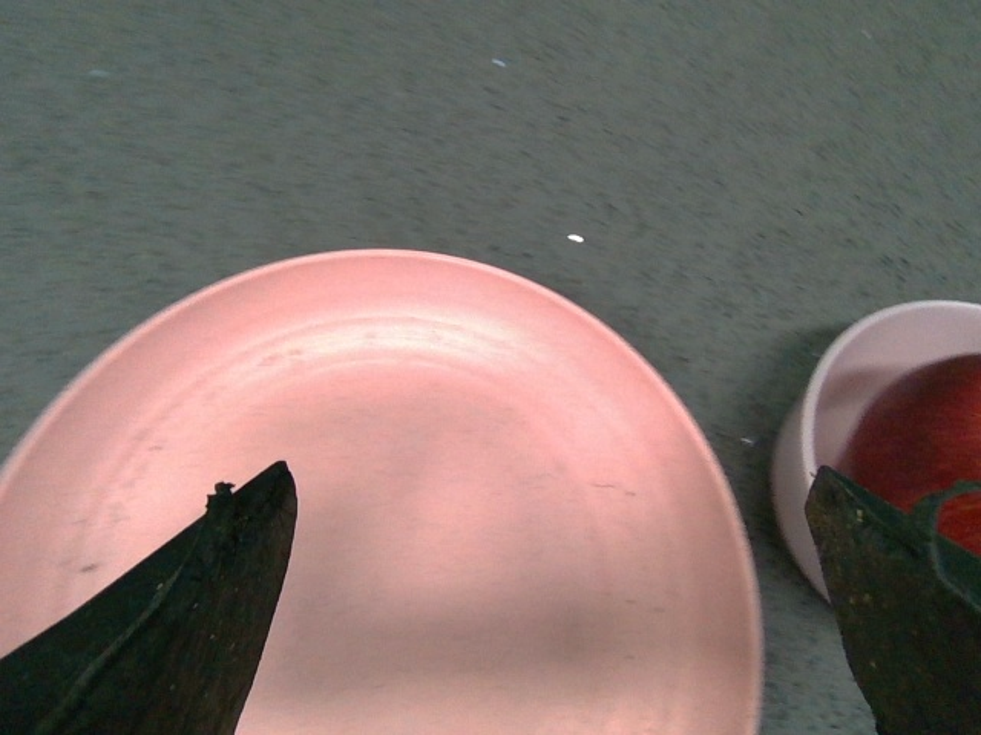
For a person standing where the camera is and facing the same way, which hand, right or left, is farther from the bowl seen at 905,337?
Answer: Left.
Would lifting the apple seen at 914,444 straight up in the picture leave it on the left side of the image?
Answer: No.
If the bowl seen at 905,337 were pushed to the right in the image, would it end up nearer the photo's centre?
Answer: No.
